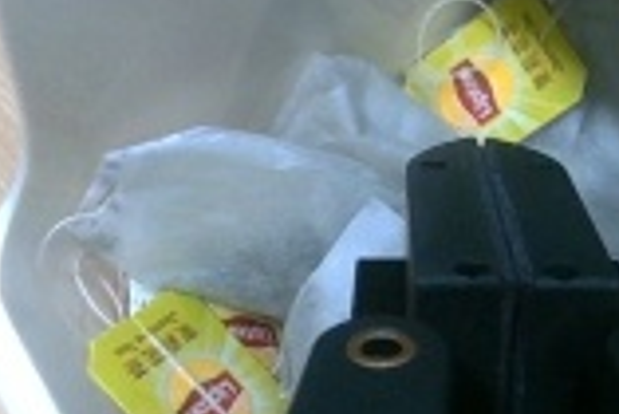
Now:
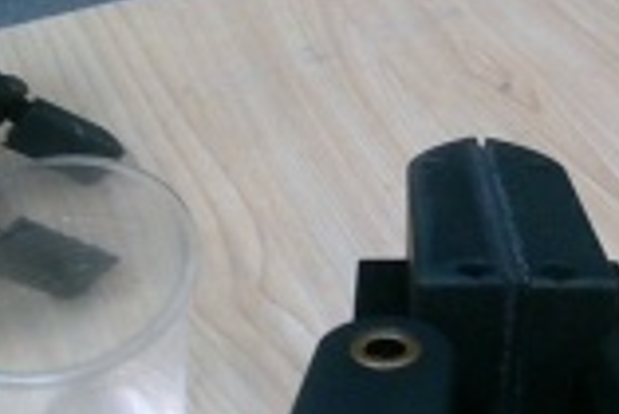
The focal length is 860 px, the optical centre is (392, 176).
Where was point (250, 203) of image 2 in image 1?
out of view
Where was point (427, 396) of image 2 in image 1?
on the gripper
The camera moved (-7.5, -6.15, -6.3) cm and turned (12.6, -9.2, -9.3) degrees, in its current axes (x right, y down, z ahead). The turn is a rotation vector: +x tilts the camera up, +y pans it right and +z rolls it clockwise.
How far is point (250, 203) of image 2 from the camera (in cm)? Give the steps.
Match in image 1: out of view, so can't triangulate
Estimated depth ≈ 35.7 cm
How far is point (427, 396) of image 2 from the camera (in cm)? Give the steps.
Match in image 1: it moves with the camera, so can't triangulate
Estimated depth ≈ 6.7 cm
